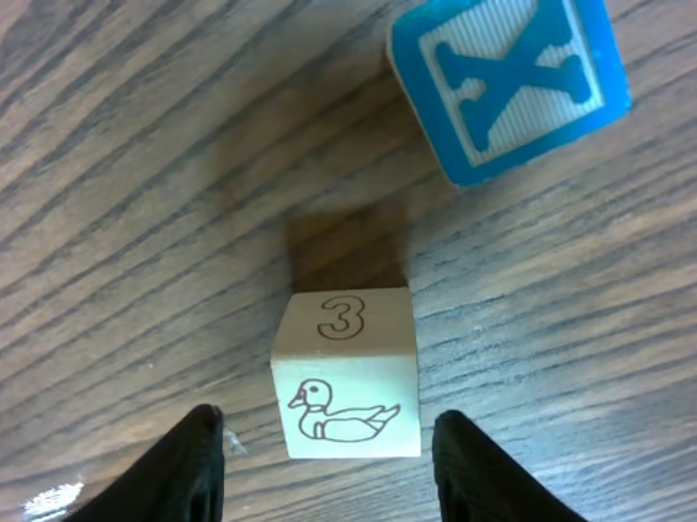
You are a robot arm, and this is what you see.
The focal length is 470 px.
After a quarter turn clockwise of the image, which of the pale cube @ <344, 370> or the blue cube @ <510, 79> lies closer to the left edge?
The pale cube.

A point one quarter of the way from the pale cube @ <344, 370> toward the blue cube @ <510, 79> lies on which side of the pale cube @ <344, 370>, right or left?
Right.

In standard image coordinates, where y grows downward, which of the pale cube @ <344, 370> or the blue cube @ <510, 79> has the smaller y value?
The blue cube.

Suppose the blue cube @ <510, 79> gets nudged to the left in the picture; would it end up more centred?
Yes.

